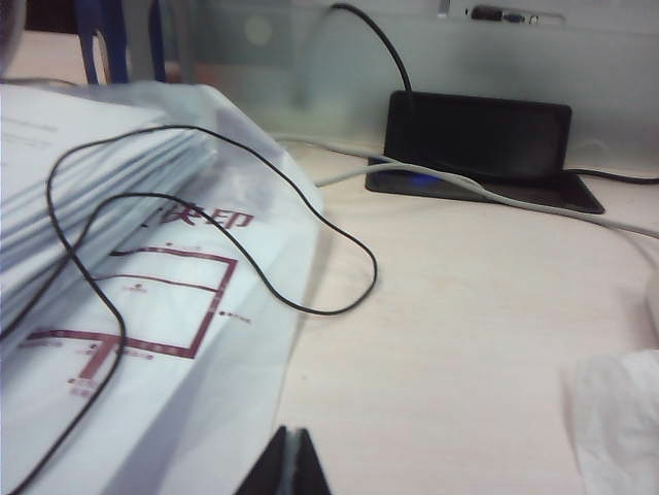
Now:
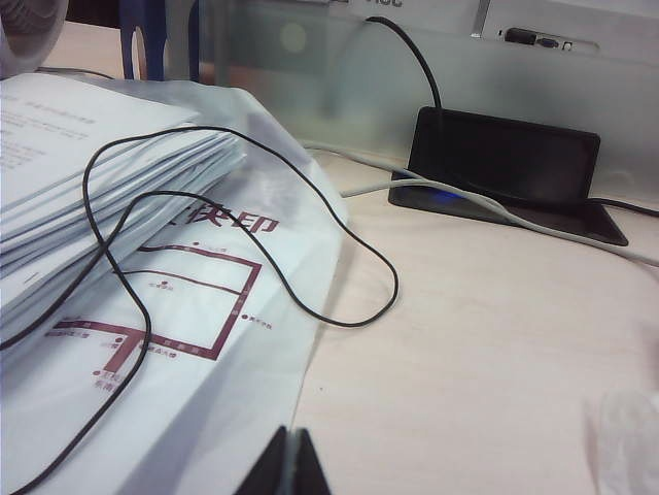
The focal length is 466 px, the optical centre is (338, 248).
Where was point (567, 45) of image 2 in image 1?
[534, 19]
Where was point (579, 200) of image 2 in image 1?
[554, 172]
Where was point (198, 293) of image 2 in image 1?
[173, 293]
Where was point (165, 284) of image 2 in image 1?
[139, 286]
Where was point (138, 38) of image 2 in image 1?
[99, 41]
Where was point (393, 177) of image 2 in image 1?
[369, 164]
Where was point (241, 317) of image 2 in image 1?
[218, 313]
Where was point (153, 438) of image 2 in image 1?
[133, 441]
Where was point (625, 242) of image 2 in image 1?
[601, 210]
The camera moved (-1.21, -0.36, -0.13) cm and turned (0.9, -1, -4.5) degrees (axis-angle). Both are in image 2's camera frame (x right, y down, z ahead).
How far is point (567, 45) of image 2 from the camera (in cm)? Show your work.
Match in image 1: (534, 19)
Lens distortion: small
Corrected for the turn = (534, 19) rotated by (-0.9, 1, 4.5) degrees = (559, 43)
Parallax in x = 559 - 567 = -8 px, too small to triangulate
Depth by eye ≈ 67.7 cm
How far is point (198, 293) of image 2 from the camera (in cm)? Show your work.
Match in image 1: (173, 293)
Lens distortion: small
Corrected for the turn = (173, 293) rotated by (-0.9, 1, 4.5) degrees = (179, 287)
Parallax in x = 179 - 198 = -19 px
Pixels from centre = 179 - 338 = -159 px
Depth = (focal length × move right - pixels from centre × move ahead) / parallax = (466 × (-1.21) - (-159) × (-0.13)) / (-19) = (-563.86 - 20.67) / (-19) = -584.53 / (-19) = 30.8 cm
